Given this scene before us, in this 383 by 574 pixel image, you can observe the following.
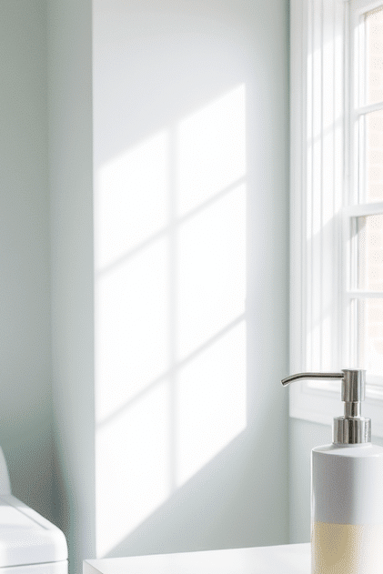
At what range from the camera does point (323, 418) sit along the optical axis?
2.65 meters

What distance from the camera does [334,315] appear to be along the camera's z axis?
2.79 m

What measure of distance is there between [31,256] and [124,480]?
715mm

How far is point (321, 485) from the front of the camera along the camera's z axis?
121cm

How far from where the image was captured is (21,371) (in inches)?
117

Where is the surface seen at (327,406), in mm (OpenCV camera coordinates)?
(329, 287, 2619)

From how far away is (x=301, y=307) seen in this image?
2.78 meters

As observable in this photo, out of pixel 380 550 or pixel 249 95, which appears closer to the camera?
pixel 380 550

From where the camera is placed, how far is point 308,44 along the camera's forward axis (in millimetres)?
2782

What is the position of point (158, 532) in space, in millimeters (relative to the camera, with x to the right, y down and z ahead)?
(-80, 600, 2655)

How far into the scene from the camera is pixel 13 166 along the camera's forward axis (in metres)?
2.99

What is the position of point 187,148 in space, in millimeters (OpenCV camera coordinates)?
(-8, -338, 2720)

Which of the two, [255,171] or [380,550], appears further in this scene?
[255,171]

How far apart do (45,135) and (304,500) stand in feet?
3.94

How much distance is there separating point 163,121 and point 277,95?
1.14 feet

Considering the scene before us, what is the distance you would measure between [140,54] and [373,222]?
0.70 m

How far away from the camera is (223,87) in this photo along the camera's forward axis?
9.10 feet

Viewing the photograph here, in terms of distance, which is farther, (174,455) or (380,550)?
(174,455)

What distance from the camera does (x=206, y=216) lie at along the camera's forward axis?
2.74 meters

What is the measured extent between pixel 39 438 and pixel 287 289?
2.58 ft

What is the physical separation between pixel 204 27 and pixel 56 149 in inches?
20.1
